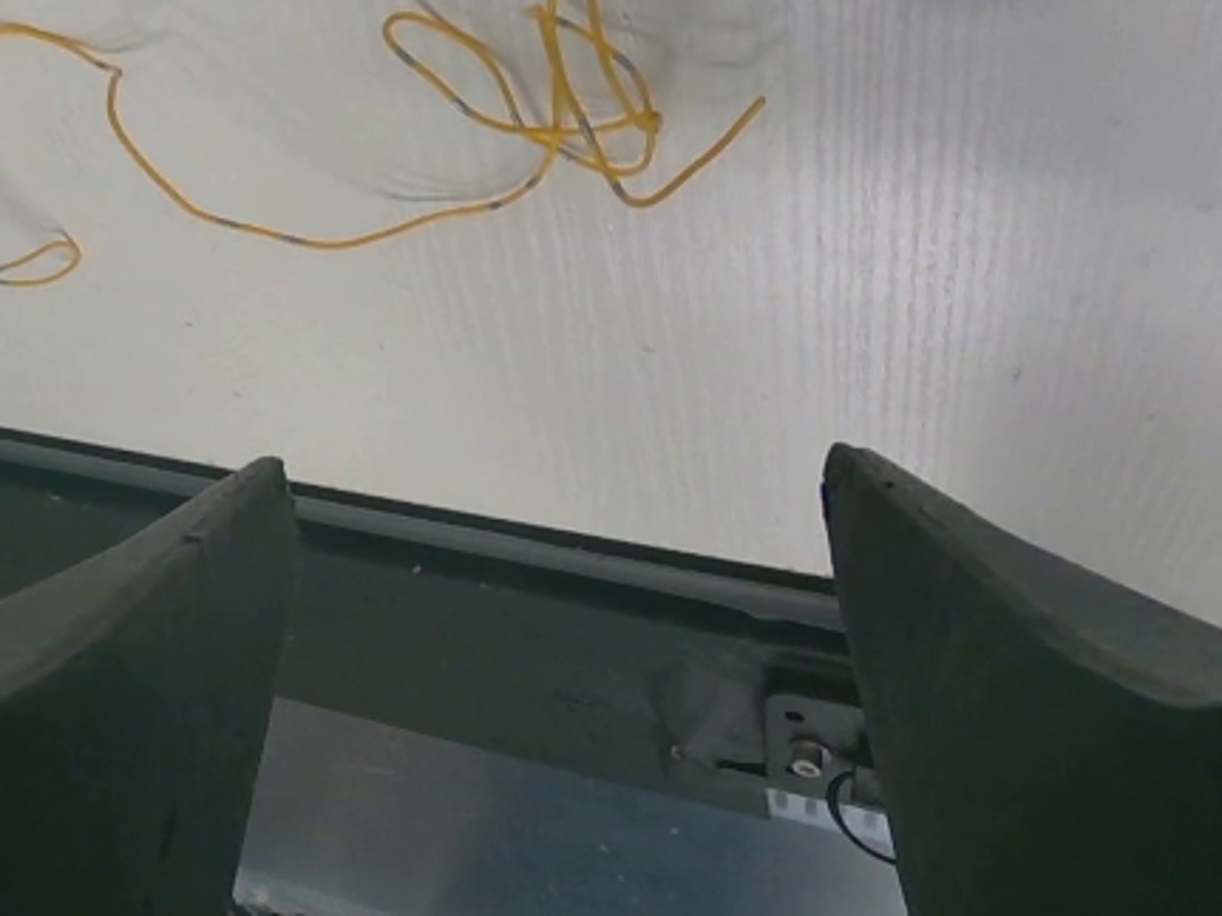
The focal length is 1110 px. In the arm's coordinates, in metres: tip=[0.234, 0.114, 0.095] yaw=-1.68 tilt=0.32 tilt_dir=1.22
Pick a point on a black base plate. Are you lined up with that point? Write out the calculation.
Black base plate: at (511, 582)
Where the gripper would land: (704, 119)
Gap right in the image ≈ -0.048 m
Gap up in the image ≈ -0.189 m
Image right, in the arm's axes = (cos(yaw), sin(yaw)) = (cos(-1.68), sin(-1.68)) = (-0.109, -0.994)
Image up, in the arm's axes = (-sin(yaw), cos(yaw)) = (0.994, -0.109)
Move = gap right × image right + gap up × image up = -0.048 × (-0.109, -0.994) + (-0.189) × (0.994, -0.109) = (-0.183, 0.068) m
New position = tip + move = (0.234, 0.114) + (-0.183, 0.068) = (0.051, 0.182) m
Length of the move = √((-0.183)² + 0.068²) = 0.195 m
Lined up (within 0.02 m)? 0.195 ≥ 0.02, so no
